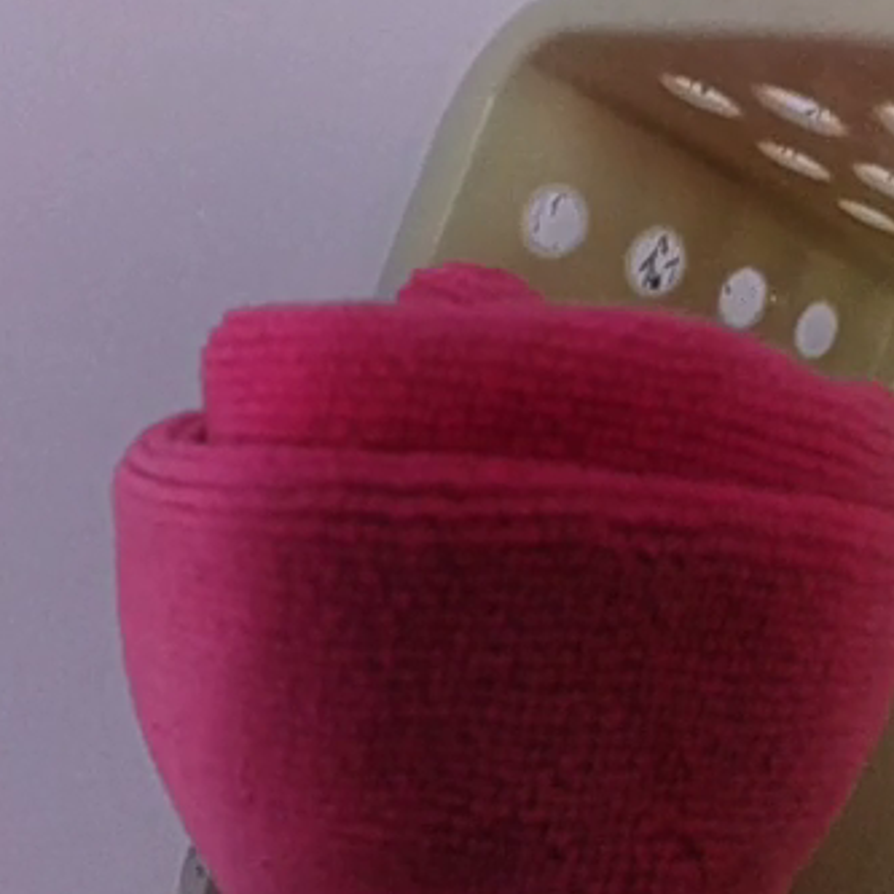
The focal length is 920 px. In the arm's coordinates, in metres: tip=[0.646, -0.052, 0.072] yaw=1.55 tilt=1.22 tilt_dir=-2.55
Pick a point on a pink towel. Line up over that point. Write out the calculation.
Pink towel: pixel (524, 600)
Spot straight below the gripper: (832, 809)
Error right in the image ≈ 0.045 m, after correcting for the viewing angle (in raw pixels, the point is left of the landing spot)
Error up in the image ≈ 0.019 m
Image right, in the arm's axes = (cos(yaw), sin(yaw)) = (cos(1.55), sin(1.55)) = (0.021, 1.000)
Image up, in the arm's axes = (-sin(yaw), cos(yaw)) = (-1.000, 0.021)
Move = error right * image right + error up * image up = 0.045 * (0.021, 1.000) + 0.019 * (-1.000, 0.021) = (-0.018, 0.045) m
New position = tip + move = (0.646, -0.052) + (-0.018, 0.045) = (0.628, -0.007) m
Length of the move = sqrt((-0.018)^2 + 0.045^2) = 0.048 m
Lined up before moving (within 0.02 m)? 0.048 >= 0.02, so no
